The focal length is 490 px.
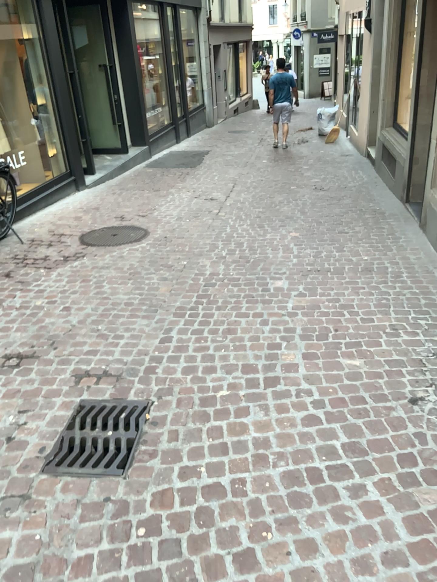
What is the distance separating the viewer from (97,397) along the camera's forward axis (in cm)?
261

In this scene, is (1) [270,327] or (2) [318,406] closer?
(2) [318,406]

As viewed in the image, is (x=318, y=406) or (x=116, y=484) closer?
(x=116, y=484)

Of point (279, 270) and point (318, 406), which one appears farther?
point (279, 270)

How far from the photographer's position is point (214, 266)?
429cm

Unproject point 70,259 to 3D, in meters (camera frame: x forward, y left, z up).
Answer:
(4.60, 1.39, 0.24)

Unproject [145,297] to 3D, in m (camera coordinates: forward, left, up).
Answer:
(3.74, 0.55, -0.10)

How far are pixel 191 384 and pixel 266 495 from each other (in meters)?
0.88

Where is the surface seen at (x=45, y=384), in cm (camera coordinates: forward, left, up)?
(274, 97, -56)

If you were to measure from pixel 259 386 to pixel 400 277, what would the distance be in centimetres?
180

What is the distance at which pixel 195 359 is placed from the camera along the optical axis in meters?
2.89

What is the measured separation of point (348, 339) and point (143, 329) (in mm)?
1327

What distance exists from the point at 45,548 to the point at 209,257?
9.97 ft

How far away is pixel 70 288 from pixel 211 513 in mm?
2551

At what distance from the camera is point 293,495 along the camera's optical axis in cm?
189

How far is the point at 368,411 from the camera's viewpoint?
7.58 feet

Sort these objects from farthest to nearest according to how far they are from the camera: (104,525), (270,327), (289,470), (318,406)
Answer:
(270,327)
(318,406)
(289,470)
(104,525)

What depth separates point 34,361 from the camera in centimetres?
296

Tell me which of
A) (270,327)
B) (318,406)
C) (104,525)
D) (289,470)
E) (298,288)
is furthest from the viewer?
(298,288)

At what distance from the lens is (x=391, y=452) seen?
6.72ft

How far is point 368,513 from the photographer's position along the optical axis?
1782 mm

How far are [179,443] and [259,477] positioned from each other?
0.43m

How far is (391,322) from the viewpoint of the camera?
10.1 ft
